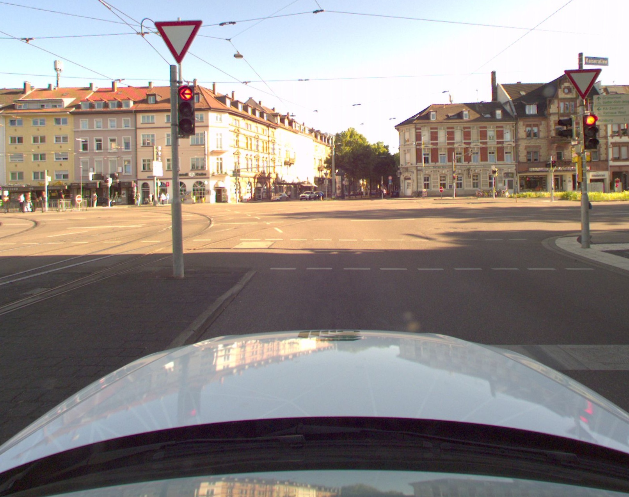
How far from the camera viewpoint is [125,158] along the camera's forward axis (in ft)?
189

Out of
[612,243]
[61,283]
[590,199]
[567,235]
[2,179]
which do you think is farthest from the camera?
[2,179]

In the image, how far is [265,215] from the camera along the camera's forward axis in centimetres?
2056

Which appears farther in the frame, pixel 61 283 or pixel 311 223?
pixel 311 223

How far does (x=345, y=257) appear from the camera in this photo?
817 cm

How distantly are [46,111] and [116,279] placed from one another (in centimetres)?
6595

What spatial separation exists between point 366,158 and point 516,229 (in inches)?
2243

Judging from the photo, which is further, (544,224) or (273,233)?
(544,224)

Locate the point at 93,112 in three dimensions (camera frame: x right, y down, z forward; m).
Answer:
(-33.62, -20.41, 56.14)

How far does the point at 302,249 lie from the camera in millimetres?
9238

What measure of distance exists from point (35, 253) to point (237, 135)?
181ft

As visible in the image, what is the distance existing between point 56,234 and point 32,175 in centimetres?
5801

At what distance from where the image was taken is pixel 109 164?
57986 millimetres

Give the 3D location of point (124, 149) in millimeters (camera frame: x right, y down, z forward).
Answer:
(-29289, -15122, 57593)

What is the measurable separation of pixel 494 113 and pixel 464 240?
54.3 metres

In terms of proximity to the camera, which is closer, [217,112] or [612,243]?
[612,243]

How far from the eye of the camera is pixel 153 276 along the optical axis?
6522 millimetres

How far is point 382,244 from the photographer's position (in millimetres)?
10080

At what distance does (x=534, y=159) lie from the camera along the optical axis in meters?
55.0

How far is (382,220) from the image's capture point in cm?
1675

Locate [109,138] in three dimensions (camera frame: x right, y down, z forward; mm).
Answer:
(-31590, -16814, 57282)

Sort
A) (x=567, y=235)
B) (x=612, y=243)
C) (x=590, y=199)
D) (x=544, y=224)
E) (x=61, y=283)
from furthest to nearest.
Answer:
1. (x=590, y=199)
2. (x=544, y=224)
3. (x=567, y=235)
4. (x=612, y=243)
5. (x=61, y=283)

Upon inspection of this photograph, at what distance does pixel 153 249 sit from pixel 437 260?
672cm
